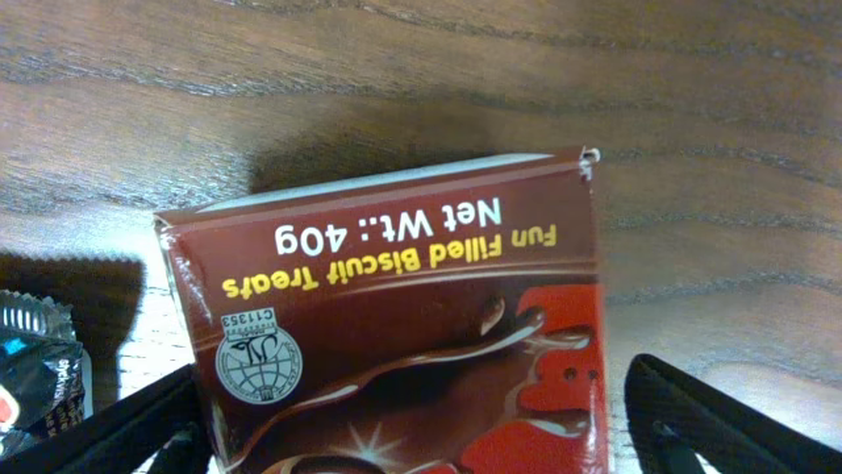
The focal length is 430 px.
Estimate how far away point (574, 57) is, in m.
0.097
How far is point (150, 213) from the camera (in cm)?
9.5
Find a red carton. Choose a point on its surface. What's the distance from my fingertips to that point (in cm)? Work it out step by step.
Where the fingertips would meet: pixel (416, 392), depth ≈ 9.5 cm
Red carton: pixel (387, 300), depth ≈ 6.1 cm
Forward = object depth - fingertip depth = 6.1 - 9.5 = -3.4 cm
Right of the fingertips ≈ -0.4 cm
Down from the fingertips ≈ -2.5 cm
Distance = √(forward² + right² + down²) = √((-3.4)² + (-0.4)² + (-2.5)²) = 4.2 cm
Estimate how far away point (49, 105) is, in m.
0.089
